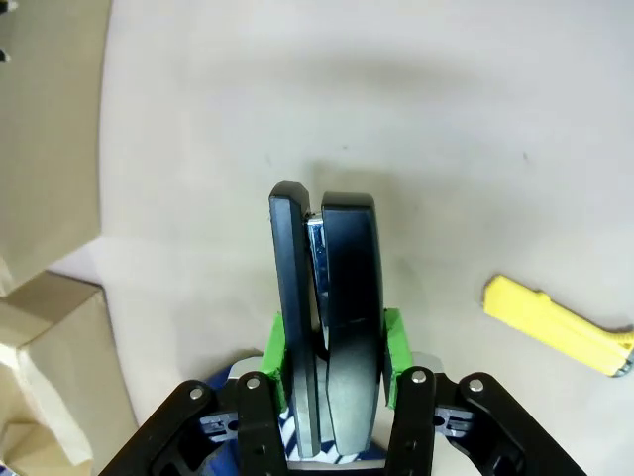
- what is distance of the surface at <323, 155> to the camera
Answer in inches. Round it.
- 7 inches
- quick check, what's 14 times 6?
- 84
- Checking: how far is the surface at <93, 292> from my camera right now? Answer in inches. Round it.
- 8 inches
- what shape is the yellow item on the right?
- It's long and narrow, roughly a bar with a rounded end.
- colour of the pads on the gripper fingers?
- bright green
- What's the additional depth of the black stapler at <327, 297> compared with the surface at <234, 416>? Answer in inches. Round it.
- 1 inch
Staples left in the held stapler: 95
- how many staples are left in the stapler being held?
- There are 95 staples left in it.
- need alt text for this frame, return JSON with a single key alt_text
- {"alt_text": "A robot gripper holding a black stapler above a pale surface, with a yellow tool on the right and cardboard boxes on the left."}
